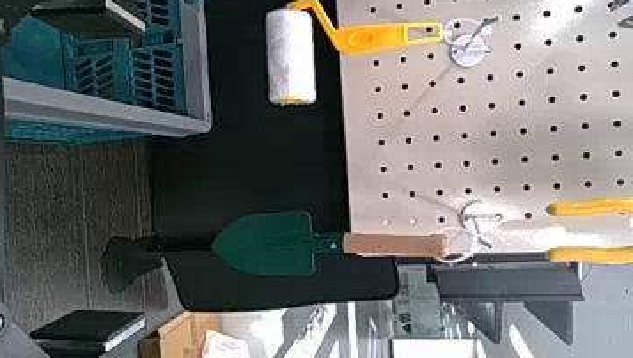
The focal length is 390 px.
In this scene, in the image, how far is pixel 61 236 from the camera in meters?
0.384

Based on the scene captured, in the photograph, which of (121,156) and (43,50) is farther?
(121,156)

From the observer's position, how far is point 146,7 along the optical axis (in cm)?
36.2

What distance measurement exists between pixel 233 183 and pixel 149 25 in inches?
7.76

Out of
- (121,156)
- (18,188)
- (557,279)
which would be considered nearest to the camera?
(18,188)

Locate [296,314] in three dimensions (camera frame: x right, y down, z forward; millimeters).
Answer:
(-116, 813, 2304)

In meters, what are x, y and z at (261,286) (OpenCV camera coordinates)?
(-0.069, 0.135, 0.487)

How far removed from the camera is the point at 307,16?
1.148ft

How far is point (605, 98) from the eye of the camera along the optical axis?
1.194 ft

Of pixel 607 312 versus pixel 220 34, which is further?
pixel 607 312

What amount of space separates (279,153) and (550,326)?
2358mm

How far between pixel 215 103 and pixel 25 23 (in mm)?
193

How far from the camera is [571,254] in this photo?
0.997 feet

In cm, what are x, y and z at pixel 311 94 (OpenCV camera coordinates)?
(-0.5, -7.7, 35.1)

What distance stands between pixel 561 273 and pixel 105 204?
7.644 feet

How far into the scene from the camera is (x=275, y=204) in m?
0.468

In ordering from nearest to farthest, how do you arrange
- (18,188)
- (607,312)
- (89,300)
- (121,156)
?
(18,188)
(89,300)
(121,156)
(607,312)

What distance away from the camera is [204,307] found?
51.7cm

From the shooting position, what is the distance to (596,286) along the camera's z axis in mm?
2298

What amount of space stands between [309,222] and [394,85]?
0.179 meters

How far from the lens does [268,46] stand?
1.155ft

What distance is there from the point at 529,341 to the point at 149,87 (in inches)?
108.38

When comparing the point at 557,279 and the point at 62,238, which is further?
the point at 557,279
